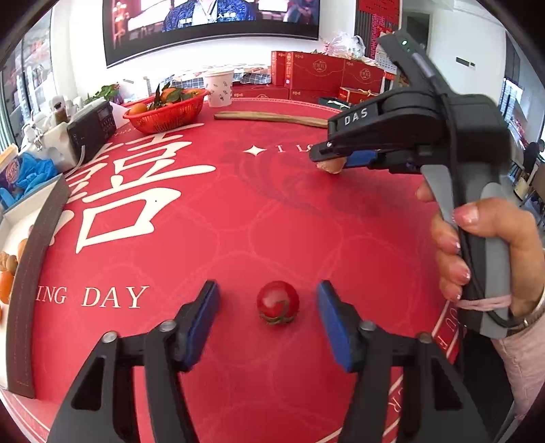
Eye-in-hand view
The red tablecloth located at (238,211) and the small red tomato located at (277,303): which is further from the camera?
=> The red tablecloth
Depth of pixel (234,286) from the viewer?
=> ~5.1 inches
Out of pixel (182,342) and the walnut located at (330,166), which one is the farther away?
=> The walnut located at (330,166)
